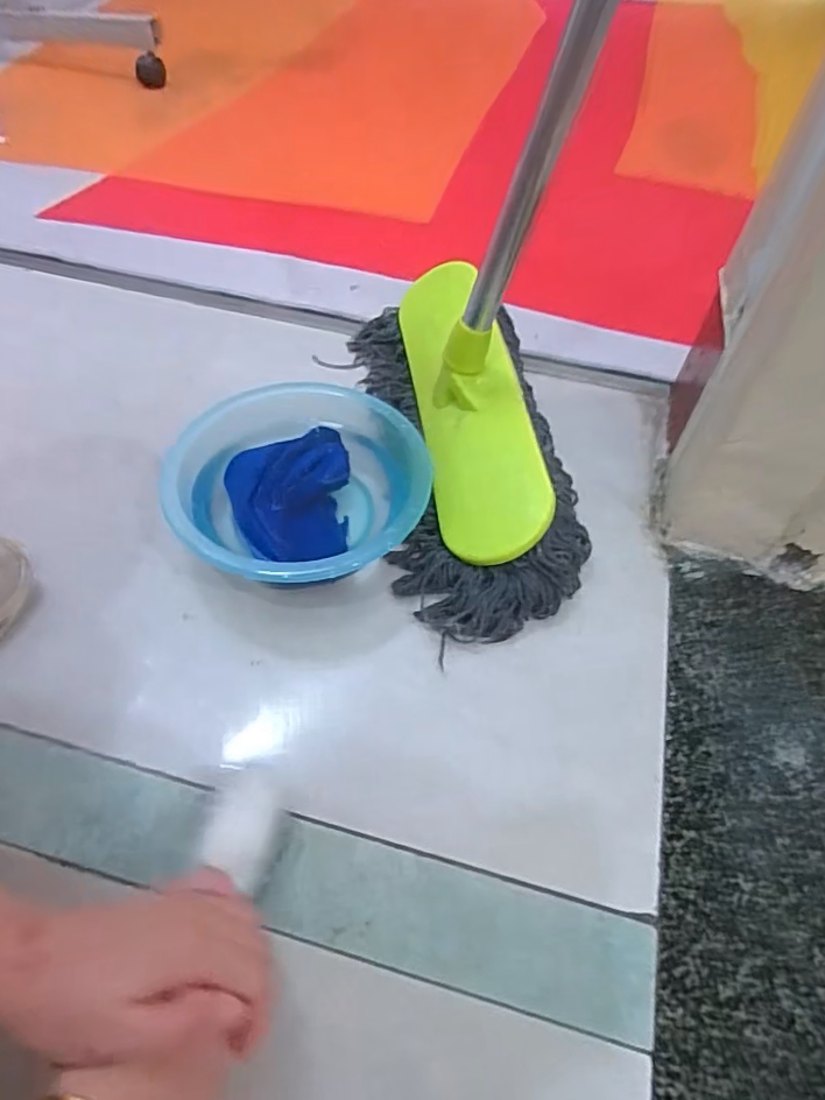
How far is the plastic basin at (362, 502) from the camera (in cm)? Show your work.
Edges: (159, 483), (431, 483)
Physical span ≈ 21.7 cm
Span in the image = 431 - 159 = 272 px
Focal length ≈ 650 px
Distance from the camera = focal length * physical span / span in the image = 650 * 21.7 / 272 = 51.9 cm
